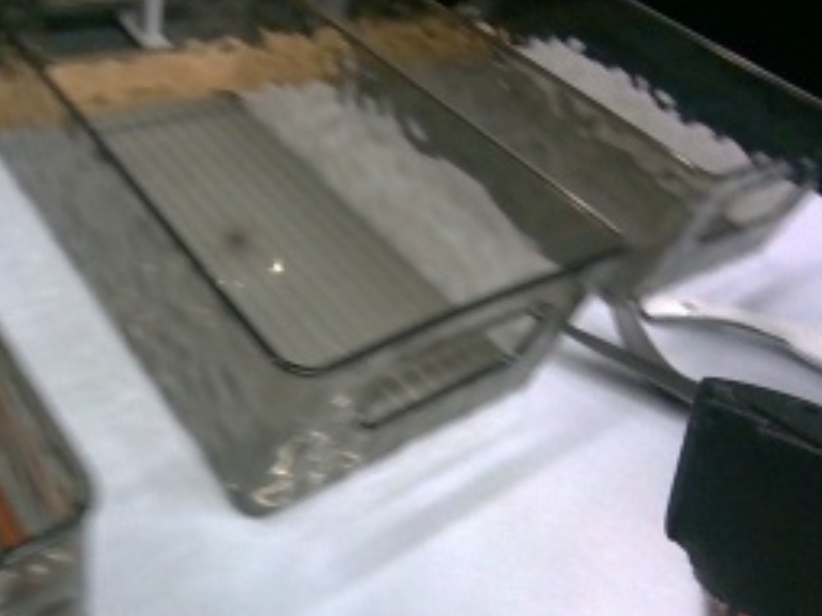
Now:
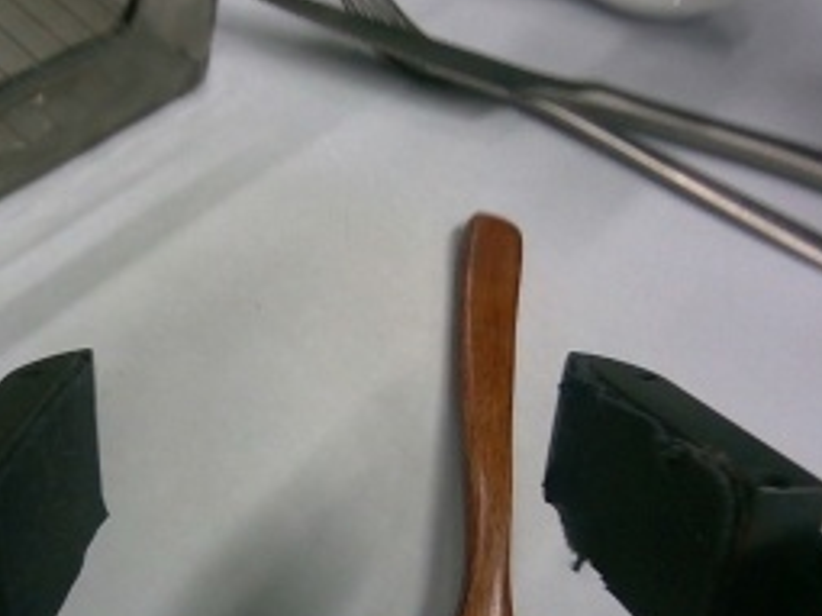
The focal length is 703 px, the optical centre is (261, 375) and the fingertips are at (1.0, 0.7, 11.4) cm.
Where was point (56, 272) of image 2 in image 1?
[446, 497]
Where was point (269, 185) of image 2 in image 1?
[574, 461]
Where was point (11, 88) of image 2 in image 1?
[457, 387]
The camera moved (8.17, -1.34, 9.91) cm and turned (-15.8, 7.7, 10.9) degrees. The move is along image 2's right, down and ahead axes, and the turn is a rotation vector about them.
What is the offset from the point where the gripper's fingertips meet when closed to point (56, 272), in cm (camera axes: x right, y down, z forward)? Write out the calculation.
Match in image 1: (446, 497)
Lens distortion: small
Without the rotation = (446, 497) rotated by (15.8, -7.7, -10.9) degrees = (348, 275)
Disparity in x = 348 - 56 = 292 px
Pixels from centre = 348 - 261 = 87 px
Depth = (focal length * move right - pixels from centre * move ahead) / disparity = (703 * 8.17 - 87 * 9.91) / 292 = (5743.51 - 862.17) / 292 = 4881.34 / 292 = 16.7 cm
Right of the camera = (x - centre x) * depth / focal length = (56 - 261) * 16.7 / 703 = -4.9 cm
Down from the camera = (y - centre y) * depth / focal length = (272 - 375) * 16.7 / 703 = -2.4 cm
From the fingertips = (right, down, depth) - fingertips = (-4.9, -2.4, 16.7) - (1.0, 0.7, 11.4) = (-5.9, -3.1, 5.3) cm
Between the fingers? no
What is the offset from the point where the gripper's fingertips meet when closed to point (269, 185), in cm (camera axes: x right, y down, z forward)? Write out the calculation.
Match in image 1: (574, 461)
Lens distortion: small
Without the rotation = (574, 461) rotated by (15.8, -7.7, -10.9) degrees = (462, 217)
Disparity in x = 462 - 269 = 193 px
Pixels from centre = 462 - 261 = 201 px
Depth = (focal length * move right - pixels from centre * move ahead) / disparity = (703 * 8.17 - 201 * 9.91) / 193 = (5743.51 - 1991.91) / 193 = 3751.6 / 193 = 19.4 cm
Right of the camera = (x - centre x) * depth / focal length = (269 - 261) * 19.4 / 703 = 0.2 cm
Down from the camera = (y - centre y) * depth / focal length = (185 - 375) * 19.4 / 703 = -5.2 cm
From the fingertips = (right, down, depth) - fingertips = (0.2, -5.2, 19.4) - (1.0, 0.7, 11.4) = (-0.8, -5.9, 8.0) cm
Between the fingers? no
